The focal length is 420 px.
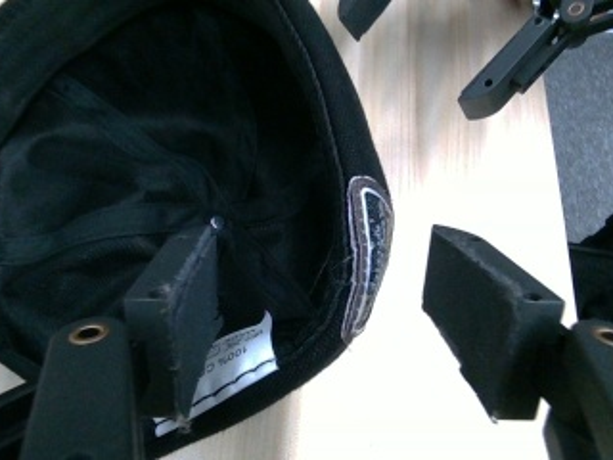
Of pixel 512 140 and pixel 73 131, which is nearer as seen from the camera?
pixel 73 131

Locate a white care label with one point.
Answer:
(228, 368)

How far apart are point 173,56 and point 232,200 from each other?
70 millimetres

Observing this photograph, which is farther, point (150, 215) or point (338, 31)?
point (338, 31)

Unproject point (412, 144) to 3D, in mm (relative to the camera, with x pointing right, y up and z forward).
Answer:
(57, 46, 227)

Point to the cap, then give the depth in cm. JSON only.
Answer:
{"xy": [117, 181], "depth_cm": 18.9}

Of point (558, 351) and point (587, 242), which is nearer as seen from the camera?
point (558, 351)

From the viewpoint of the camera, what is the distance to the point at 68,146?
188mm

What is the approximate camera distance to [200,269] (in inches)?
3.23

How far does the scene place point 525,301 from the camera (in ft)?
0.226

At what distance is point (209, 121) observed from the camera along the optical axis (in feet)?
0.640

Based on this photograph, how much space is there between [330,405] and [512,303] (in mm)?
128

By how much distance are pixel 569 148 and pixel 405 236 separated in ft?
3.288

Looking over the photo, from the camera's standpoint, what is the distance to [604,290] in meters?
0.367

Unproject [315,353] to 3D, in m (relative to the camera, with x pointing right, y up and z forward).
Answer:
(0.002, -0.024, 0.082)

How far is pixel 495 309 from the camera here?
7.5cm

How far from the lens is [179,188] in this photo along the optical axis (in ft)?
0.624

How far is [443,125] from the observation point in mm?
232

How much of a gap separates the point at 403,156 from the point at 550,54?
79mm
